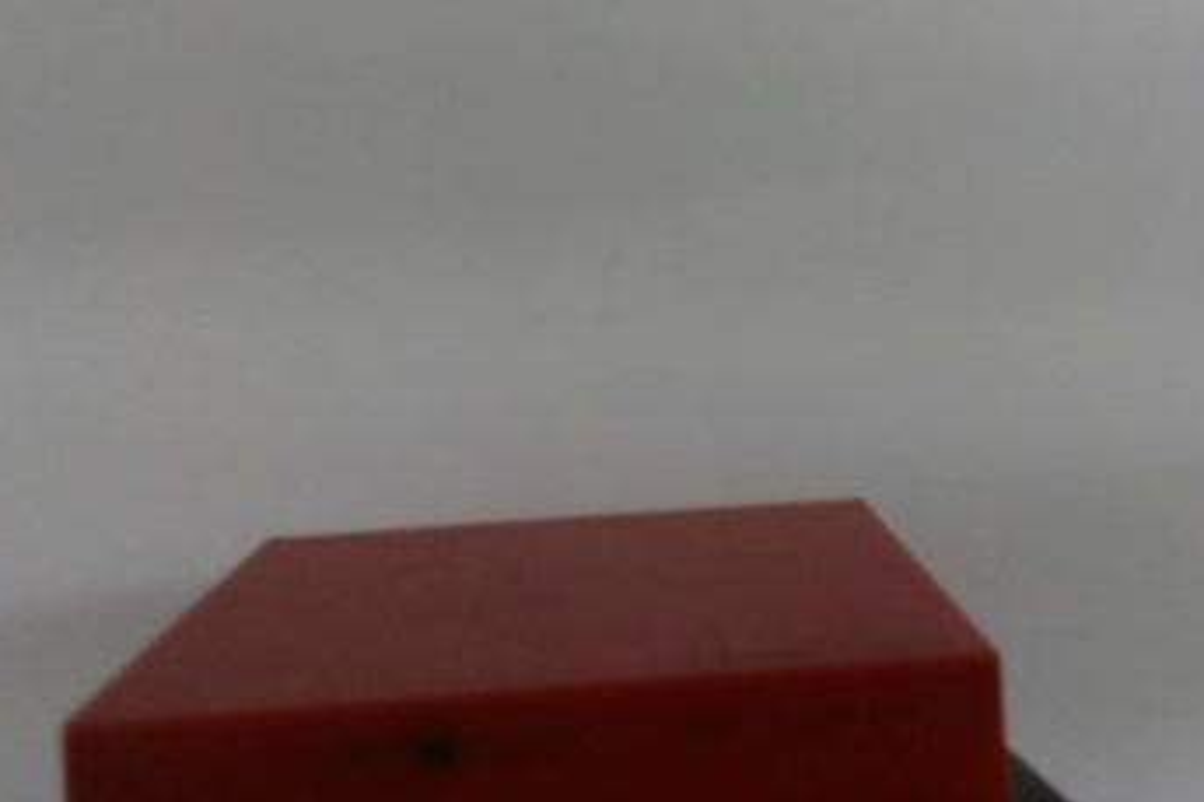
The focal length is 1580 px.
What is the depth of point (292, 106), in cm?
19.0
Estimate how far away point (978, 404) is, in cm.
18.5
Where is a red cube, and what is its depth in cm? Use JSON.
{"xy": [722, 656], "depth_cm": 11.9}
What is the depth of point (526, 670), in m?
0.114
